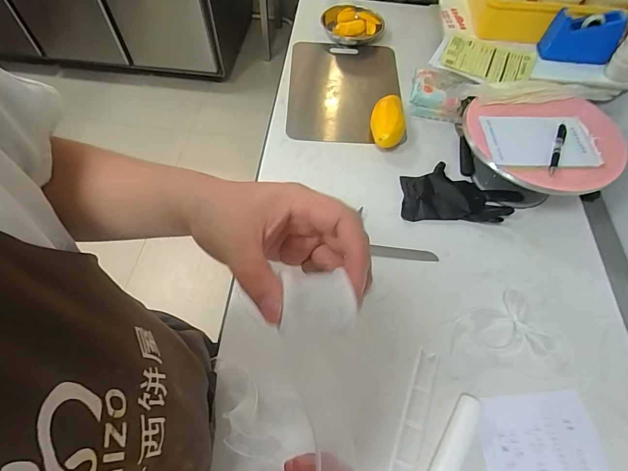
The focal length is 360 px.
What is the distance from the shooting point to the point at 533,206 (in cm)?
77.7

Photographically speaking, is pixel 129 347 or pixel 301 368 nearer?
pixel 129 347

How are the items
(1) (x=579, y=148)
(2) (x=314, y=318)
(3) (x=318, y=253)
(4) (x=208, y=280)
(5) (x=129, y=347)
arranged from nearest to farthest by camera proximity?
(2) (x=314, y=318) < (3) (x=318, y=253) < (5) (x=129, y=347) < (1) (x=579, y=148) < (4) (x=208, y=280)

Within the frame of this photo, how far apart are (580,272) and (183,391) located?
74.8cm

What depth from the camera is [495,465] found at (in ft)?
1.773

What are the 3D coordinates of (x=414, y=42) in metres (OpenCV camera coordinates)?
(0.299, -0.574, 1.069)

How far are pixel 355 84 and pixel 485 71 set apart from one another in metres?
0.333

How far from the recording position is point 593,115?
2.418 ft

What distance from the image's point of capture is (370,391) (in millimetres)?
582

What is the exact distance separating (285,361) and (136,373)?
1.105 feet

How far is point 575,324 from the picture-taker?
65.5cm

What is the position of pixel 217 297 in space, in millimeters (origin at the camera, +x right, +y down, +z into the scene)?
(-418, 269, 1555)

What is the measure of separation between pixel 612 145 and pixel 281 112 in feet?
2.350

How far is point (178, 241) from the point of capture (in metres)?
1.592

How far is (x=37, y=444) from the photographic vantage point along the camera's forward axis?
0.663 ft

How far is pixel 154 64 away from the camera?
7.643ft

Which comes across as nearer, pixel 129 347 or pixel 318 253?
pixel 318 253

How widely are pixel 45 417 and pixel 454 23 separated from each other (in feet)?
3.372

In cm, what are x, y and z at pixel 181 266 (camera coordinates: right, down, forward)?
(-58.9, 13.9, 159.7)

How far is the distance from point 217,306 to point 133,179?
133.7 centimetres

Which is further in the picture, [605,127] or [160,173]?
[605,127]

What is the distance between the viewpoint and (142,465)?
280 millimetres

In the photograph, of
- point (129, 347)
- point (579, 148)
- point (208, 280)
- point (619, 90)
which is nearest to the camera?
point (129, 347)
